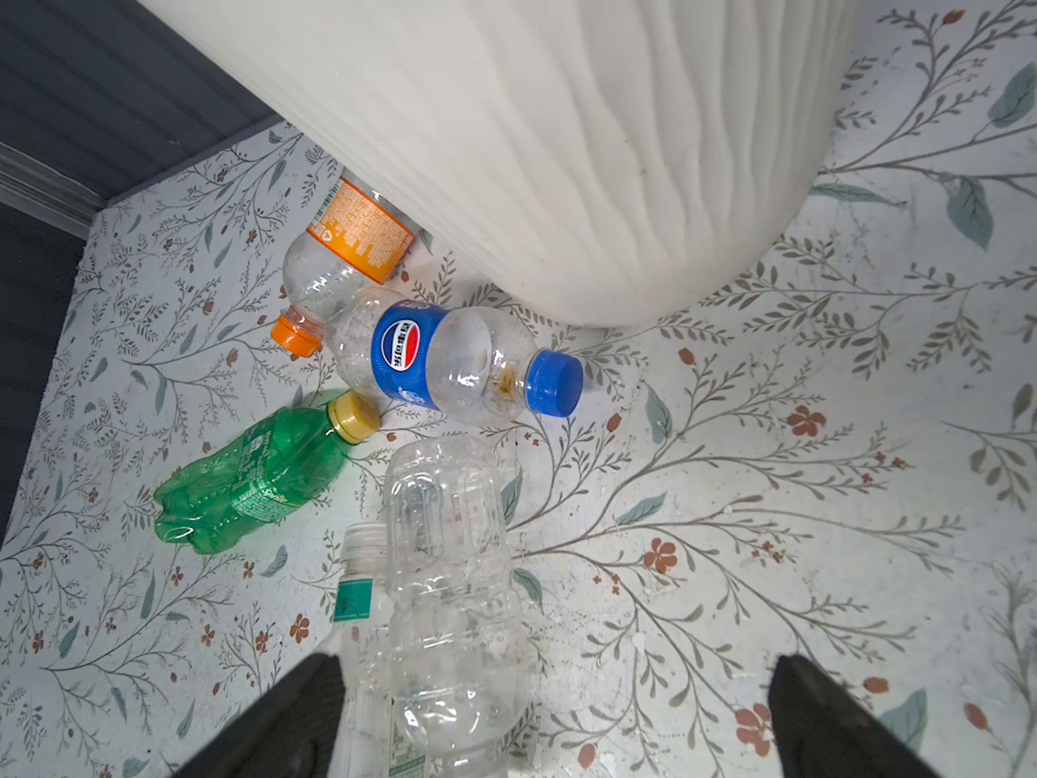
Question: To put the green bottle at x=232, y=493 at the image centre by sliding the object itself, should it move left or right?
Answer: Right.

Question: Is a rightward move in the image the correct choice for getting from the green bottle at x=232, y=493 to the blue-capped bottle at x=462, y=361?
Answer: Yes.

